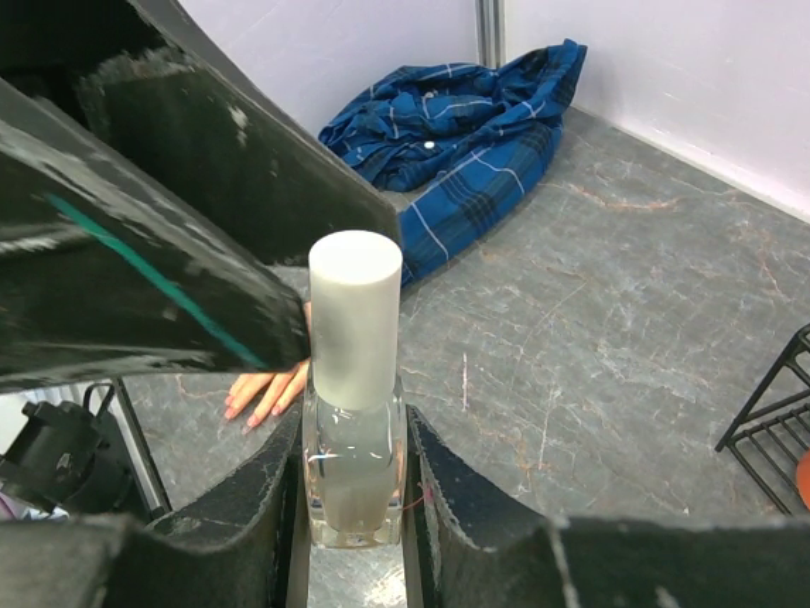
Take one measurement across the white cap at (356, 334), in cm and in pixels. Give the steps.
Actual span ≈ 3.3 cm
Edge pixels: (356, 231), (356, 409)
Apparent span = 409 − 231 = 178 px
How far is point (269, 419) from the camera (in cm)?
58.3
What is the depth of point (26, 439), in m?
0.450
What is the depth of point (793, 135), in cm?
56.2
